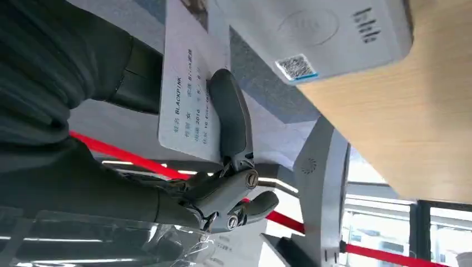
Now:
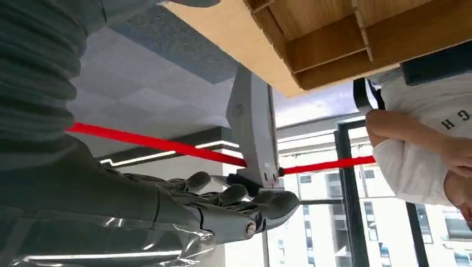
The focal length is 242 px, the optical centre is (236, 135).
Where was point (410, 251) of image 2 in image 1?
out of view
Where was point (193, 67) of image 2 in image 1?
[268, 103]
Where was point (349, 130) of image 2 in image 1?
[431, 209]
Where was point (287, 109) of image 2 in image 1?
[359, 166]
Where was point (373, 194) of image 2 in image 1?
out of view
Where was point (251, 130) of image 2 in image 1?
[320, 195]
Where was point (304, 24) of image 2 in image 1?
out of view
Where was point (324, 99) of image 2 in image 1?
hidden
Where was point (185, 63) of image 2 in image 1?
[261, 98]
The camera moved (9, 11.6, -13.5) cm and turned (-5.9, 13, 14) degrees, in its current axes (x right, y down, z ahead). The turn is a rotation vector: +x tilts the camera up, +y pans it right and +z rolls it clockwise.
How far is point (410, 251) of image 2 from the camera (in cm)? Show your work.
Match in image 1: out of view, so can't triangulate
Depth by eye ≈ 275.5 cm
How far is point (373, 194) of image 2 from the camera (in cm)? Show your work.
Match in image 1: out of view, so can't triangulate
Depth by eye ≈ 313.9 cm
